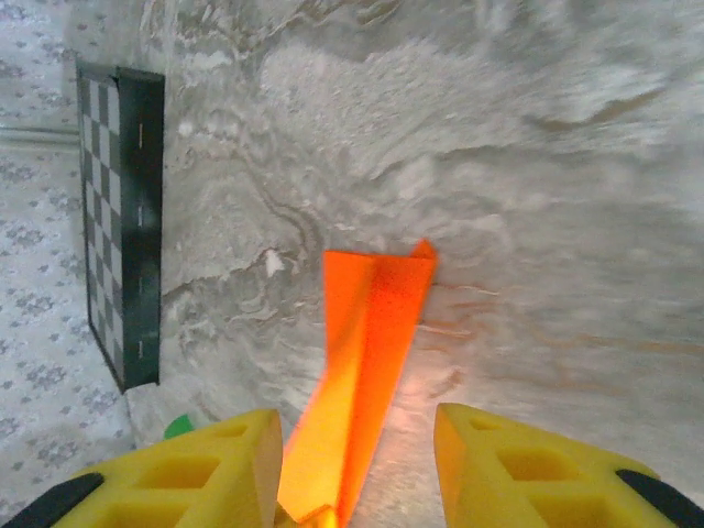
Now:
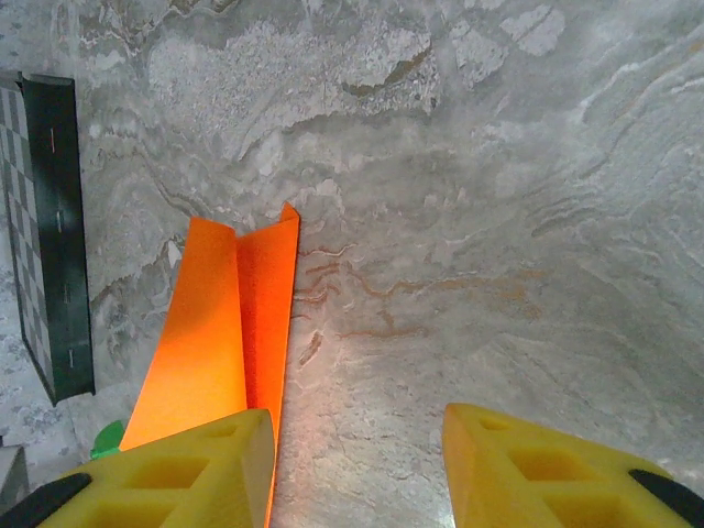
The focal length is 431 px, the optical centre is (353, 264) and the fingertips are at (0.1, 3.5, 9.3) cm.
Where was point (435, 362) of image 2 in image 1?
[620, 424]
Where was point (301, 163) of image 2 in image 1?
[458, 193]
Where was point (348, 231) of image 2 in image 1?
[514, 272]
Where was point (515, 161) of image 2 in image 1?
out of view
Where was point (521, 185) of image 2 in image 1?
out of view
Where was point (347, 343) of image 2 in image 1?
[498, 386]
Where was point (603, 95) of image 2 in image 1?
out of view
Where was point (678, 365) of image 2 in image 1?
out of view
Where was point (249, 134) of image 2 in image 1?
[388, 154]
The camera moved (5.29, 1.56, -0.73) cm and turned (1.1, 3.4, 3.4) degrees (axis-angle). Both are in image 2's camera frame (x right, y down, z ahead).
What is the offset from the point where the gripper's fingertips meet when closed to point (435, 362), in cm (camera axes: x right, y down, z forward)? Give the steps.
Same point in image 1: (620, 424)
Lens distortion: small
Corrected for the turn = (620, 424) rotated by (-1.1, -3.4, -3.4) degrees = (596, 413)
Shift in x = 596 - 435 = 161 px
Pixels from centre = 596 - 353 = 243 px
Depth = (focal length * move right - pixels from centre * move ahead) / shift = (431 * 5.29 - 243 * (-0.73)) / 161 = (2279.99 - (-177.39)) / 161 = 2457.38 / 161 = 15.3 cm
Right of the camera = (x - centre x) * depth / focal length = (435 - 353) * 15.3 / 431 = 2.9 cm
Down from the camera = (y - centre y) * depth / focal length = (362 - 264) * 15.3 / 431 = 3.5 cm
From the fingertips = (right, down, depth) - fingertips = (2.9, 3.5, 15.3) - (0.1, 3.5, 9.3) = (2.8, 0.0, 6.0) cm
Between the fingers? no
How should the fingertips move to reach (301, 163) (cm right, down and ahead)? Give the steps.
Same point in image 1: (458, 193)
Lens distortion: small
Corrected for the turn = (458, 193) rotated by (-1.1, -3.4, -3.4) degrees = (427, 197)
Shift in x = 427 - 301 = 126 px
Pixels from centre = 427 - 353 = 74 px
Depth = (focal length * move right - pixels from centre * move ahead) / shift = (431 * 5.29 - 74 * (-0.73)) / 126 = (2279.99 - (-54.02)) / 126 = 2334.01 / 126 = 18.5 cm
Right of the camera = (x - centre x) * depth / focal length = (301 - 353) * 18.5 / 431 = -2.2 cm
Down from the camera = (y - centre y) * depth / focal length = (163 - 264) * 18.5 / 431 = -4.3 cm
From the fingertips = (right, down, depth) - fingertips = (-2.2, -4.3, 18.5) - (0.1, 3.5, 9.3) = (-2.3, -7.8, 9.2) cm
Between the fingers? no
